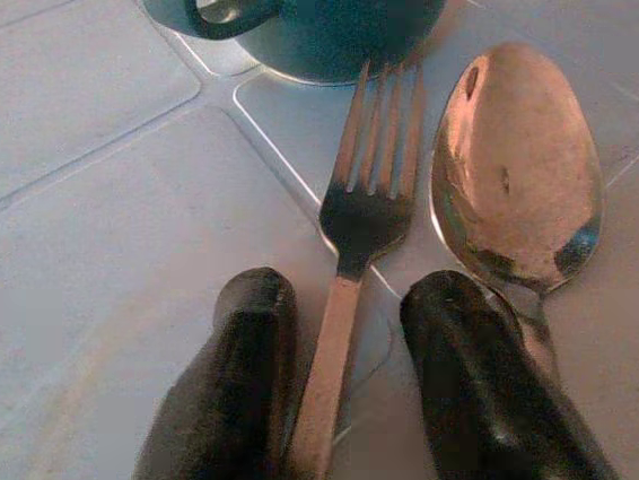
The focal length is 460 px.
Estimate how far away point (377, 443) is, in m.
0.089
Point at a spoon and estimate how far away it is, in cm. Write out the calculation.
Location: (518, 168)
Edge pixels: (431, 198), (600, 220)
Apparent span = sqrt((600 - 431)^2 + (220 - 198)^2) = 170 px
Physical span ≈ 3.9 cm
Distance = focal length * physical span / apparent span = 460 * 3.9 / 170 = 10.6 cm
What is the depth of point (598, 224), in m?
0.105
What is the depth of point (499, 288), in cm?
10.3
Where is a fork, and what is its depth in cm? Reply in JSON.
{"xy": [371, 168], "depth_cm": 12.1}
